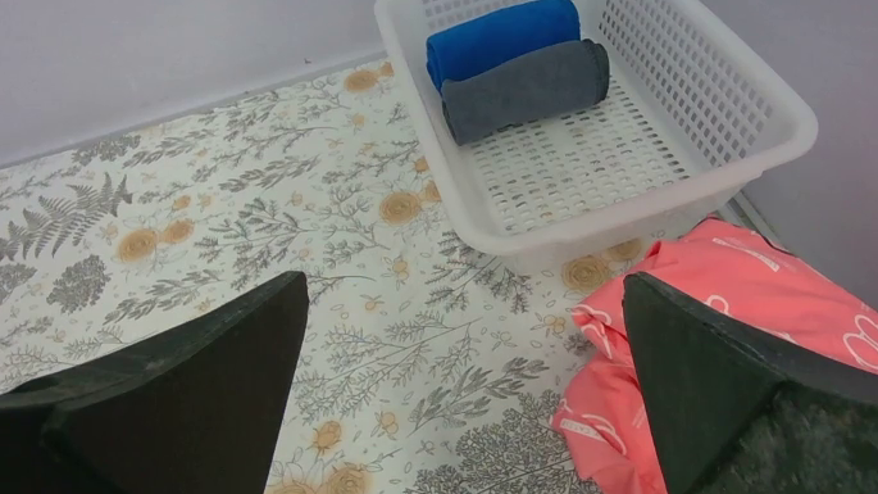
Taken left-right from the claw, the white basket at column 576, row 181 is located 10.0 cm right.
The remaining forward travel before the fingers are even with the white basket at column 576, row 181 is 26.7 cm.
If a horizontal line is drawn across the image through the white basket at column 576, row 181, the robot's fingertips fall below it.
